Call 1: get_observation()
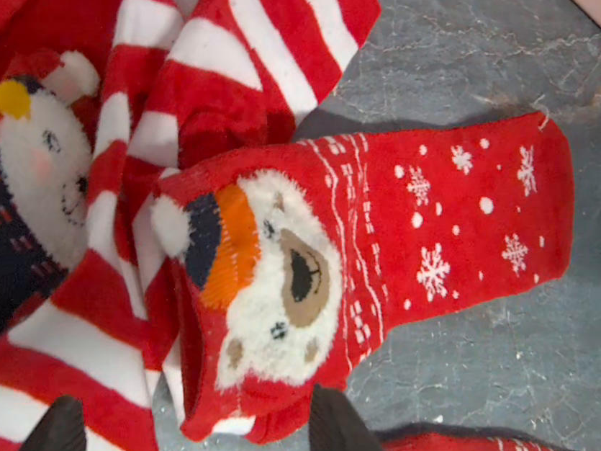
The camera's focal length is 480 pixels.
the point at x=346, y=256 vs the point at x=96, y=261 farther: point at x=346, y=256
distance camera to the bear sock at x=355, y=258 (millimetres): 207
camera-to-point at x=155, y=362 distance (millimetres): 164
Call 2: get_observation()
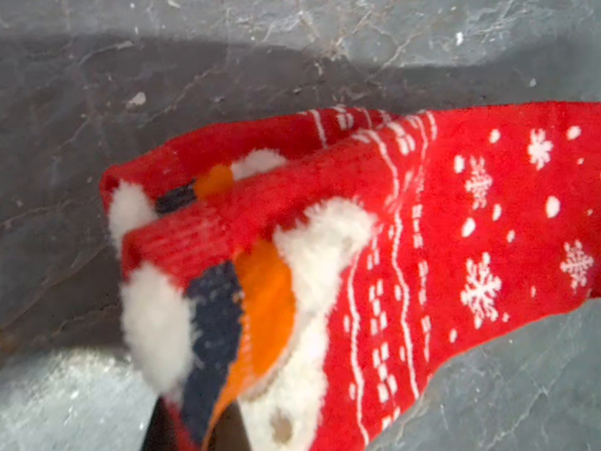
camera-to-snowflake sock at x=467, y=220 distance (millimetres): 188
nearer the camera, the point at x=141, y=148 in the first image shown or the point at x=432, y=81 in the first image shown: point at x=141, y=148 in the first image shown
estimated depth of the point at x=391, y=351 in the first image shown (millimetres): 237
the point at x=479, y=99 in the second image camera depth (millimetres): 210
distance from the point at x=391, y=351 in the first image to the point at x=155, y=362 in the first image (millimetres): 114
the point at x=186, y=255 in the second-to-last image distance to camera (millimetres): 131
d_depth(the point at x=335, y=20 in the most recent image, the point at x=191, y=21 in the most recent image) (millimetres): 32
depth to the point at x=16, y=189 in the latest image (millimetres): 104
